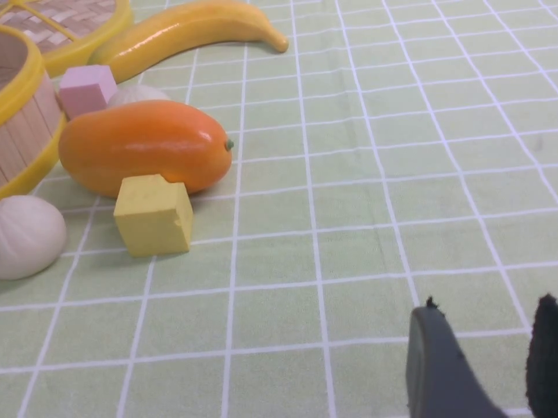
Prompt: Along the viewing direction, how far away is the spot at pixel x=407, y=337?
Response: 25.0 centimetres.

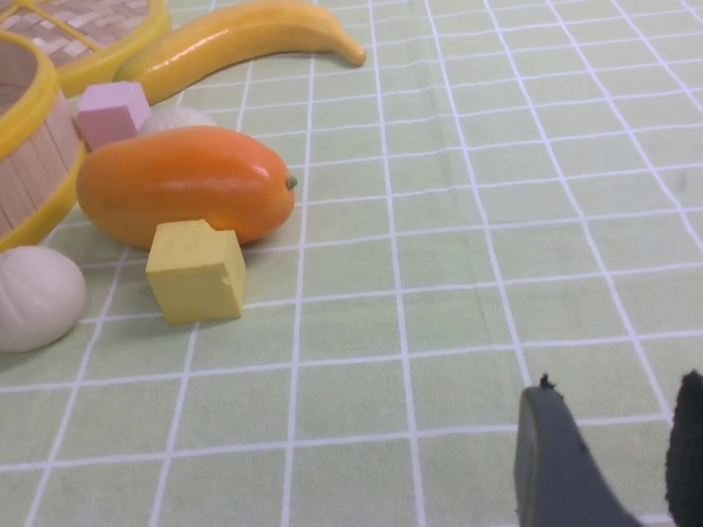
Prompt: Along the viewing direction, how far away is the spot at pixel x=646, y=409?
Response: 24.9 centimetres.

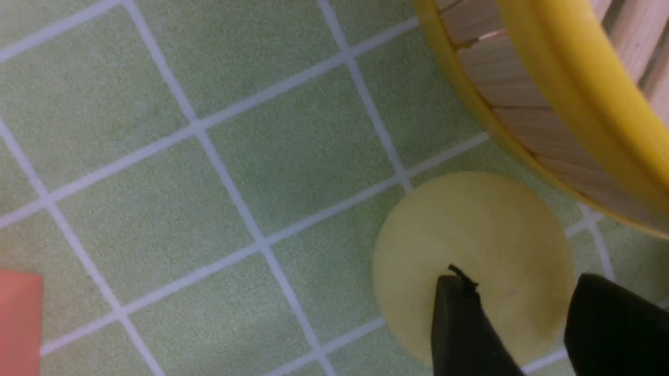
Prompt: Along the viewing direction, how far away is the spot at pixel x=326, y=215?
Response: 14.6 centimetres.

